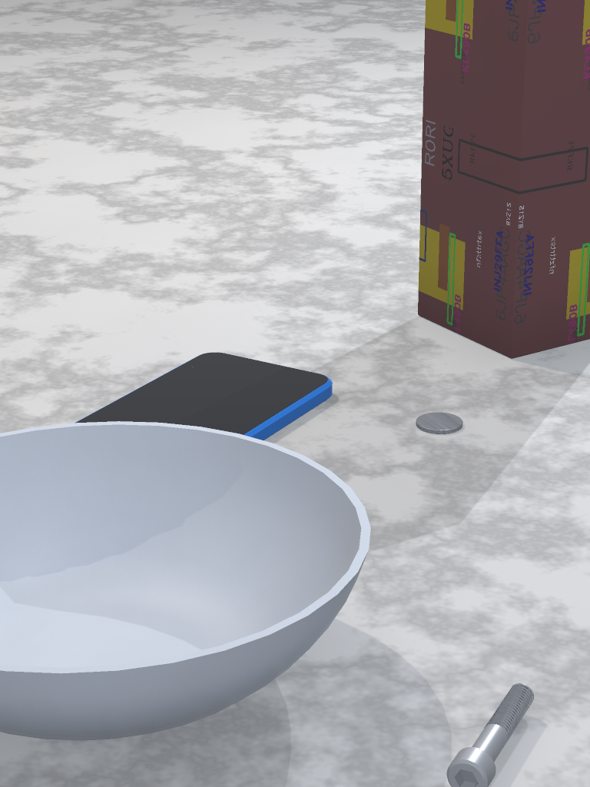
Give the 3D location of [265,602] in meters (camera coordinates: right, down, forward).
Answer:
(-0.010, 0.070, 0.588)

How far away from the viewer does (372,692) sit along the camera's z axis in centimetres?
55.8

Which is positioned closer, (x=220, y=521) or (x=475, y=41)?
(x=220, y=521)

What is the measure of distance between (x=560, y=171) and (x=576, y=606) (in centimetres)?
26.7

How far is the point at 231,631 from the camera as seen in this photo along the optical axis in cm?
58.4

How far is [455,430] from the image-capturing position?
2.463 feet

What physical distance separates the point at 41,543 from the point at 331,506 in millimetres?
107

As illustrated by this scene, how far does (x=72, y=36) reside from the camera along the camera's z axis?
5.206 ft

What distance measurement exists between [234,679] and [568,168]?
392mm

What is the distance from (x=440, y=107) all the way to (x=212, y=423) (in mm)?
205

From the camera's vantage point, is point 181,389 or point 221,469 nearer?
point 221,469

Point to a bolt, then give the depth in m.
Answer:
(490, 741), 0.515 m

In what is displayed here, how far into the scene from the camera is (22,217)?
105.2 centimetres

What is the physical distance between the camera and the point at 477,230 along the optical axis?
832mm

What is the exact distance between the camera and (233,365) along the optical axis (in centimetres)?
80.2

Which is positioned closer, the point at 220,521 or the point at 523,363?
the point at 220,521

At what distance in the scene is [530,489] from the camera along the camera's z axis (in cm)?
69.7

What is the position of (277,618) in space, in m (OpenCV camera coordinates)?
(-0.006, 0.073, 0.577)
